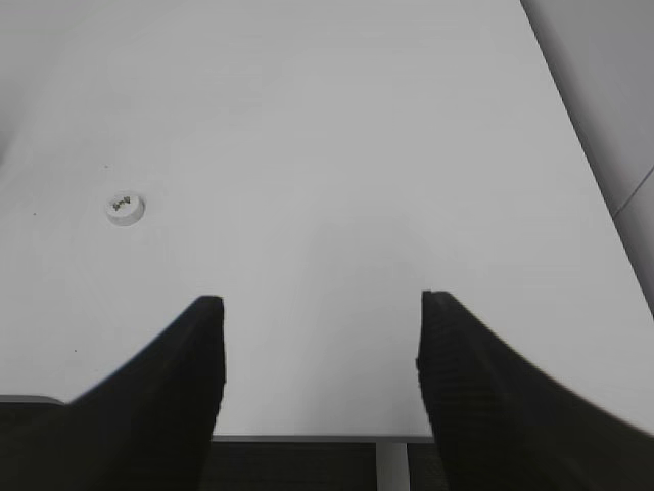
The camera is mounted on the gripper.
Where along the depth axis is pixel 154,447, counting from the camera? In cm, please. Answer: 7.4
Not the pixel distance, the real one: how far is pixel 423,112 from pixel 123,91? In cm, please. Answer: 30.5
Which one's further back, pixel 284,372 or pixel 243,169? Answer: pixel 243,169
